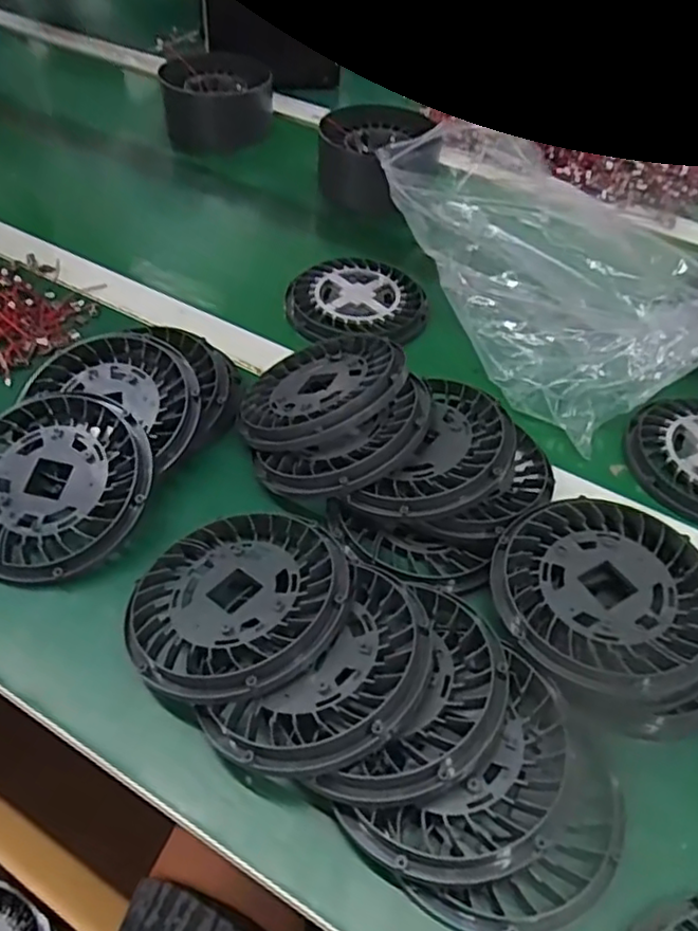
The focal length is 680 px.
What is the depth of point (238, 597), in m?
0.393
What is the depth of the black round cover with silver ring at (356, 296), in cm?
64.3
